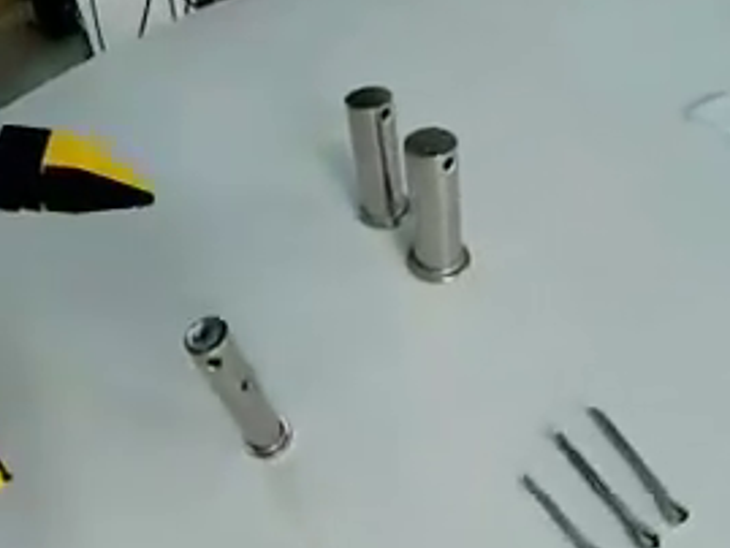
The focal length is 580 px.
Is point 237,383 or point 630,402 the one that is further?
point 630,402

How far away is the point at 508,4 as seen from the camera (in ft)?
1.49

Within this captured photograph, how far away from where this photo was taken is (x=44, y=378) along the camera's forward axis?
23.8 centimetres

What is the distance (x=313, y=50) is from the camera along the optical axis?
1.390ft

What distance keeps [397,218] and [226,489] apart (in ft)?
0.47

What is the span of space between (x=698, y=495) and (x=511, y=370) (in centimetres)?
8.4

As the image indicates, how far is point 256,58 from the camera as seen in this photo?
1.408 feet

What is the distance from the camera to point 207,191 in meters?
0.31

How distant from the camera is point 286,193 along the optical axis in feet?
0.98

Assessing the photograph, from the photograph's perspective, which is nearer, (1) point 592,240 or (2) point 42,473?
(2) point 42,473

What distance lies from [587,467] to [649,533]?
1.24 inches

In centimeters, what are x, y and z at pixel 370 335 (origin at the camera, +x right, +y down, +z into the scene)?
(0.2, 2.4, 22.8)

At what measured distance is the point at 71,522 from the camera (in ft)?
0.61

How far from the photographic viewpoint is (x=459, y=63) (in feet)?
1.24

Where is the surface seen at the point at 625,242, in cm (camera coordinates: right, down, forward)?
(11.9, -1.6, 24.5)

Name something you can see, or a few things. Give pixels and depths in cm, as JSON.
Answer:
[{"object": "cotter pins", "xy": [606, 486], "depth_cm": 16.8}, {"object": "lone pin", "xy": [237, 389], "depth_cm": 16.5}]

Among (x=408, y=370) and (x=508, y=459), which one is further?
(x=408, y=370)

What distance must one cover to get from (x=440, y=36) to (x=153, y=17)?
5.866 feet
